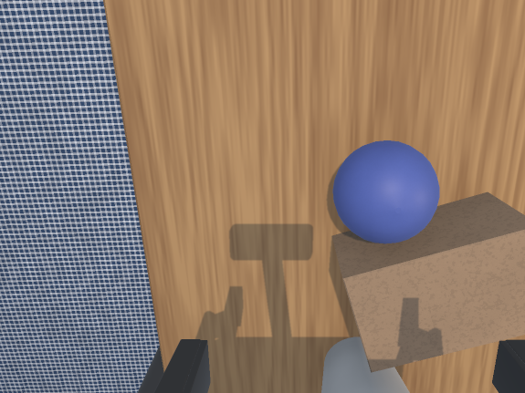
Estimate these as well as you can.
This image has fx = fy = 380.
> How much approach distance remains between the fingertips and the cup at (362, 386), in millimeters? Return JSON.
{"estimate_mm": 114}
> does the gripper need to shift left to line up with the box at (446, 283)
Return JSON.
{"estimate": false}
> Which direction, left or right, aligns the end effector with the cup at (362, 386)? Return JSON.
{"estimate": "right"}
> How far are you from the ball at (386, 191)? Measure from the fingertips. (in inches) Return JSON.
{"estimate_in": 4.6}
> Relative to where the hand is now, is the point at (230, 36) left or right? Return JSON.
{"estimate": "left"}
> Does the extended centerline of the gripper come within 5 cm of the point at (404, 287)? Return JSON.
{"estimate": false}
